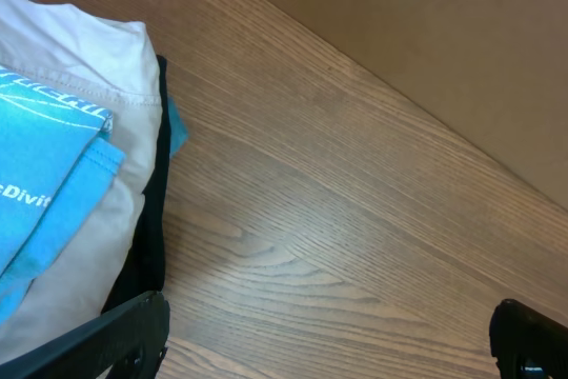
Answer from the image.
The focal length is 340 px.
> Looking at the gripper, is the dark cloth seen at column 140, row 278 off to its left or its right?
I'd say left.
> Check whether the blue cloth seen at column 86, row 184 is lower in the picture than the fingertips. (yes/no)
No.
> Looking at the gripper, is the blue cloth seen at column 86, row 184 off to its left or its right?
I'd say left.
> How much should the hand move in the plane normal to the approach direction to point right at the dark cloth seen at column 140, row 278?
Shift 6.3 in to the left and 4.6 in down.
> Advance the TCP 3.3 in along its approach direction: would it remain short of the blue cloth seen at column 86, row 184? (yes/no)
Yes
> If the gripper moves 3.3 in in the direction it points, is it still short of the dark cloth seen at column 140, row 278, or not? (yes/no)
Yes
